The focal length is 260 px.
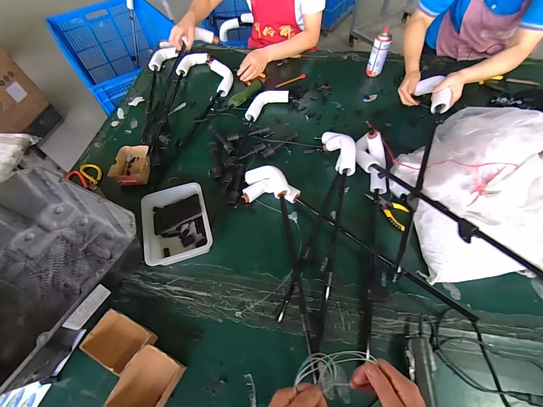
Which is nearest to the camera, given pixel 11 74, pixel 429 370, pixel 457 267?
pixel 429 370

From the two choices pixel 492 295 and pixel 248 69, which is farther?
pixel 248 69

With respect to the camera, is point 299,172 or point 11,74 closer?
point 299,172

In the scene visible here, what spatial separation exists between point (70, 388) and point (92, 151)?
2.498ft

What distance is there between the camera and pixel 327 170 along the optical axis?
91.9 centimetres

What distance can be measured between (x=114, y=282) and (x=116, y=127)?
691 mm

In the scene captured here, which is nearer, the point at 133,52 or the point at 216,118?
the point at 216,118

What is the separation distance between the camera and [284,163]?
0.949 m

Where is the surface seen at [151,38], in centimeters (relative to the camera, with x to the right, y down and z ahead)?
(-104.1, -142.9, 223.1)

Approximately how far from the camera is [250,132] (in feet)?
3.211

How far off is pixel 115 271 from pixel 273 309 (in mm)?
408

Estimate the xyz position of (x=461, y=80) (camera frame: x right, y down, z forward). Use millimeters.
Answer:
(575, -371, 779)

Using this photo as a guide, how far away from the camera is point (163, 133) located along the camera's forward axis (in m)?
1.044

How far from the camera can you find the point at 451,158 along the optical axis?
0.644m

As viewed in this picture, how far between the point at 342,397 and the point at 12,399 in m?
0.731

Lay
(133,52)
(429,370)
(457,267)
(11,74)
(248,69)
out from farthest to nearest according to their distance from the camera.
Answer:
(133,52)
(11,74)
(248,69)
(457,267)
(429,370)

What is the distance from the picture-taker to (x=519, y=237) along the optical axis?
2.061 ft

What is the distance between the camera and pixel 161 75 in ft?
4.016

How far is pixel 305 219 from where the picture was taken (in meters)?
0.804

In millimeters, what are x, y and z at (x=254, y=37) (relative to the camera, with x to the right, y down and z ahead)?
(-90, -850, 1323)

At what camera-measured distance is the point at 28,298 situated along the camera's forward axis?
0.700 m

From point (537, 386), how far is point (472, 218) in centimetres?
38.2

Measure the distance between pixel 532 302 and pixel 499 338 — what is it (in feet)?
0.535
